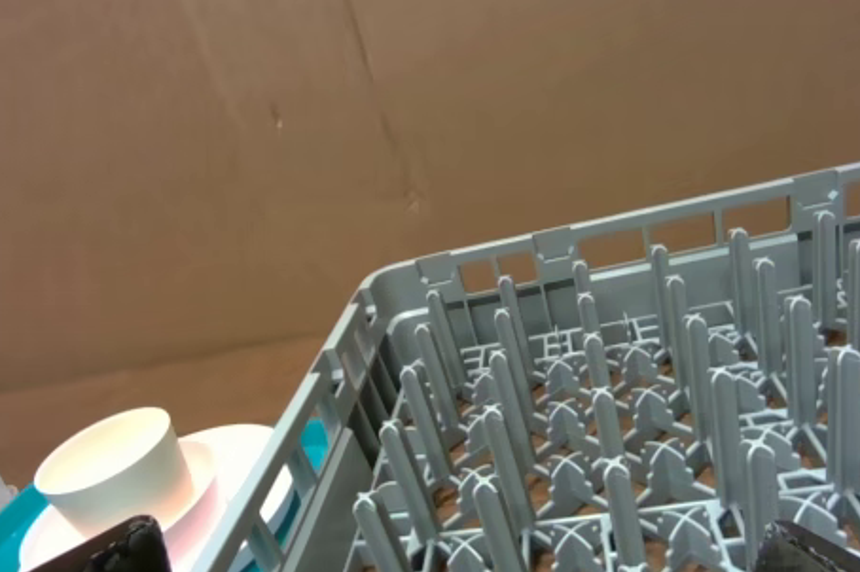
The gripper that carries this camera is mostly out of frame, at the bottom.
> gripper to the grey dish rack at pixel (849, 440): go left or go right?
right
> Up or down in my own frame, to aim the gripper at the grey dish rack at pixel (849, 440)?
down
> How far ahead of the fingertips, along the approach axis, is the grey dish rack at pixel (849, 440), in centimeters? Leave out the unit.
17.2
